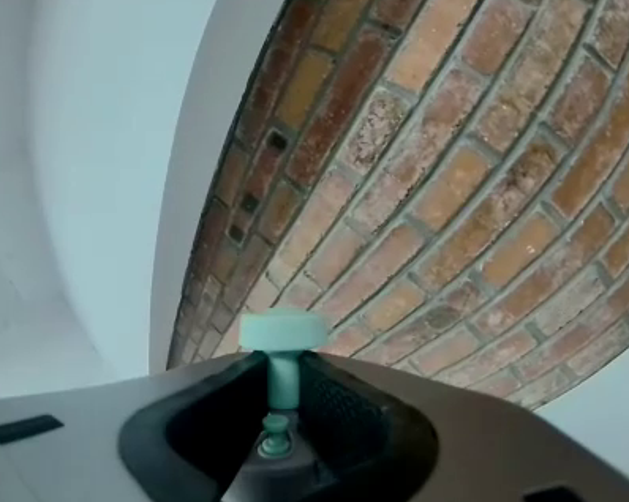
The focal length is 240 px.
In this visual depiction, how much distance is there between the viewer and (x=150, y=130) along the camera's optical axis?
249 millimetres

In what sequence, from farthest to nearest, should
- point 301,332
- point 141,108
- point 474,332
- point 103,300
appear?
point 103,300 → point 474,332 → point 141,108 → point 301,332

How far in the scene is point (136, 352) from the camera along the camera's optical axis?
2.393 feet

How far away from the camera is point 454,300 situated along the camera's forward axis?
31.4 cm

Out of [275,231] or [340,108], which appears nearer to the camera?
[340,108]

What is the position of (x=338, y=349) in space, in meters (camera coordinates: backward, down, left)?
(-0.442, 0.188, -0.049)

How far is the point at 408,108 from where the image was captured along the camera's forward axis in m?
0.251

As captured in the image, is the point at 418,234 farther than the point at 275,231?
No

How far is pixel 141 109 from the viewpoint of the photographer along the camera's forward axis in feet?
0.798

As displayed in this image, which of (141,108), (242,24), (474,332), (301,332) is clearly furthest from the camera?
(474,332)

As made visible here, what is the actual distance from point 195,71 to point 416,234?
1.077 ft

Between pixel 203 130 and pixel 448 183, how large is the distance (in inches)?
12.41

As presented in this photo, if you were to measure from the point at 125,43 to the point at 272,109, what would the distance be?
253 mm

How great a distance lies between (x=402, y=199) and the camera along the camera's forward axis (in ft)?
0.977

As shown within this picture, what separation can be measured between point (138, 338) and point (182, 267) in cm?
40.4

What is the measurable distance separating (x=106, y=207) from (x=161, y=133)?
30.7 centimetres

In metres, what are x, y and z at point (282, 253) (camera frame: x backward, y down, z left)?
(-0.417, 0.005, 0.057)

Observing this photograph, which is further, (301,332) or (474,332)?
(474,332)

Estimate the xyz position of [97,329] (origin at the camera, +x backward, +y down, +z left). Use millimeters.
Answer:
(-1192, 554, 1442)

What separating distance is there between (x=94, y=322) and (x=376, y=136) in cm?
187.5

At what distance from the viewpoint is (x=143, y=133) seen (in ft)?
0.845

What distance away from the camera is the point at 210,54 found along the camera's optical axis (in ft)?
0.636

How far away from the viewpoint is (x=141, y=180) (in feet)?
0.973
